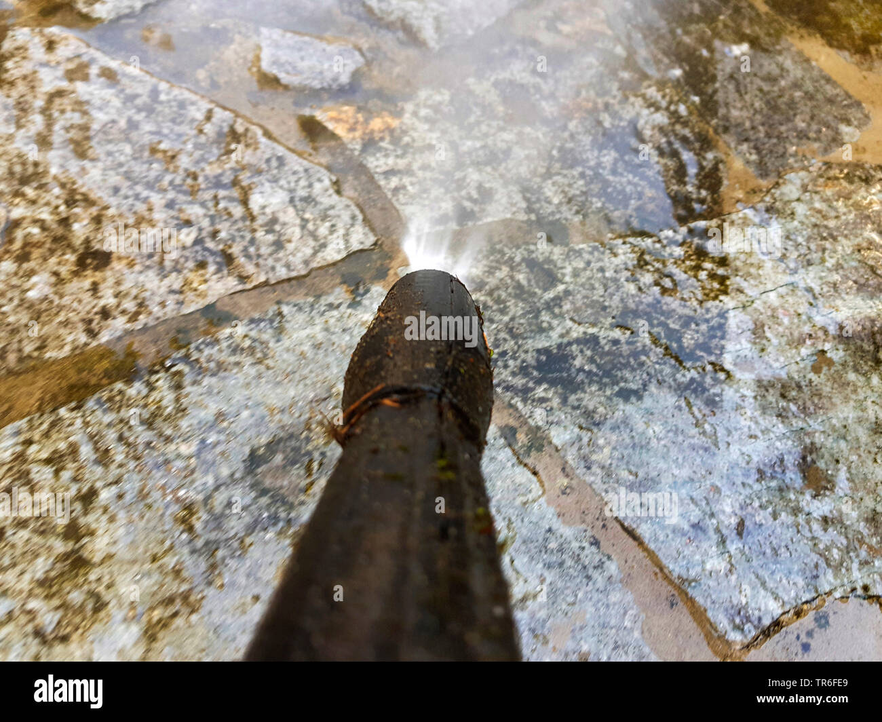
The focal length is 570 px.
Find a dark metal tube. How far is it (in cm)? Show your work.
Position in the image: (402, 501)
Edges: (376, 657), (442, 273)
Size in the image = √((442 - 376)² + (657 - 273)²) = 390 px
Real size ≈ 9.0 cm
Distance = focal length · real size / size in the image = 570 · 9.0 / 390 = 13.2 cm
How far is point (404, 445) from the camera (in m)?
0.150
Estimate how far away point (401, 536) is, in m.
0.128
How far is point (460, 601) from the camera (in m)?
0.119
